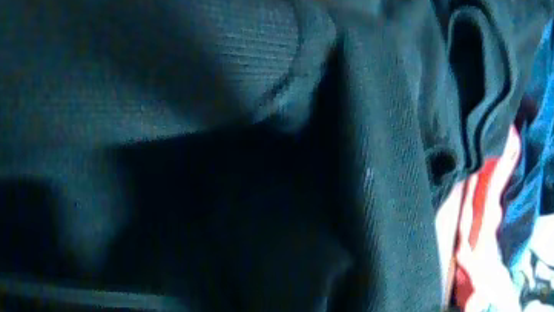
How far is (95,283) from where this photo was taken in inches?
3.63

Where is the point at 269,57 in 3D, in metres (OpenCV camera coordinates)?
(-0.001, -0.018, 0.089)

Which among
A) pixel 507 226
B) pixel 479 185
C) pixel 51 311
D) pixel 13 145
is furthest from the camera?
pixel 507 226

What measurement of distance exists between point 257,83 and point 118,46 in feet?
0.079

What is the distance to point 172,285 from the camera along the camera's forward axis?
9.8cm

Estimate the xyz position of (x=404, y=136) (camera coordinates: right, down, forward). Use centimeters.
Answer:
(2.7, -0.4, 10.4)

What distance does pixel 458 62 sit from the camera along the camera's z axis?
10.53 inches

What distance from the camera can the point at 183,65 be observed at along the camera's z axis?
0.273ft

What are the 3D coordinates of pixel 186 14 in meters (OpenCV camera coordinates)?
(-0.015, -0.023, 0.081)

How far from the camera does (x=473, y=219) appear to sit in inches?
22.28

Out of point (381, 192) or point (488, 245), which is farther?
point (488, 245)

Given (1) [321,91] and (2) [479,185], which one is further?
(2) [479,185]

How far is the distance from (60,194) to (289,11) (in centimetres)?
5.2

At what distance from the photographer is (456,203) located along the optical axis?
516 mm

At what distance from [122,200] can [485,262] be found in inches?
23.53

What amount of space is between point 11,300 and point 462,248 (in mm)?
537

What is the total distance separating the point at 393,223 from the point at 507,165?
531 millimetres

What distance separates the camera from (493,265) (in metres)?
0.626

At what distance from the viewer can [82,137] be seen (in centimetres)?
7.9

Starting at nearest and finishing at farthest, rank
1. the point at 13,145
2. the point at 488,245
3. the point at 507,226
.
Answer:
the point at 13,145 → the point at 488,245 → the point at 507,226

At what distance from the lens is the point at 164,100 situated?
8.4 centimetres
